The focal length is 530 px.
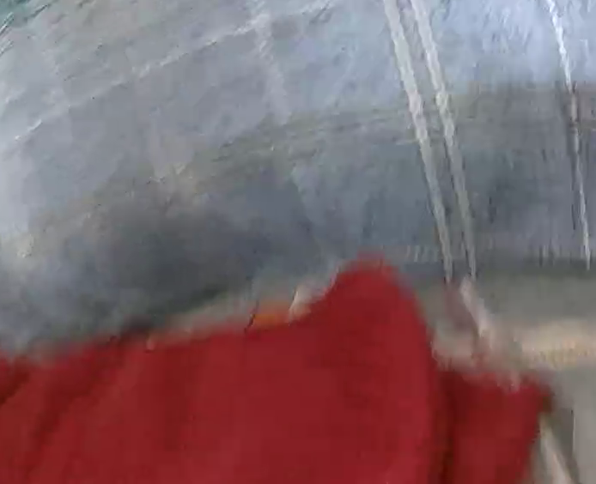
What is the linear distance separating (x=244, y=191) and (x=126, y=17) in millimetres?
146

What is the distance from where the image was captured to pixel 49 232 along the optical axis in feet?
1.20

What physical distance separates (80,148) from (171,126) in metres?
0.07

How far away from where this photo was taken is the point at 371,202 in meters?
0.30

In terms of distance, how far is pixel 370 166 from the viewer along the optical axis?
298 millimetres

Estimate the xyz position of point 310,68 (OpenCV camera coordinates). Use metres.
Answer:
(0.005, -0.100, 0.293)

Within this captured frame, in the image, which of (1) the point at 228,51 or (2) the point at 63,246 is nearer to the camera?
(1) the point at 228,51

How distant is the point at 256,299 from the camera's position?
1.159ft

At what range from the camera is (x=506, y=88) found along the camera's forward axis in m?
0.26

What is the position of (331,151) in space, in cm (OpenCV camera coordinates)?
(1.8, -5.2, 30.1)

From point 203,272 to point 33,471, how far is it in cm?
16.7

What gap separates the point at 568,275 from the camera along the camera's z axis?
0.26 meters

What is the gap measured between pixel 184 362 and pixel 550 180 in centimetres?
22.5

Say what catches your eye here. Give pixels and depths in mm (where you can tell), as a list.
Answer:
- big blue plaid pillow [358,64]: 285 mm
- red garment [221,476]

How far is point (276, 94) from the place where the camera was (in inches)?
11.88

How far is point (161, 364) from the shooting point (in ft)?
0.97

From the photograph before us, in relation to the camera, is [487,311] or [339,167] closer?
[487,311]
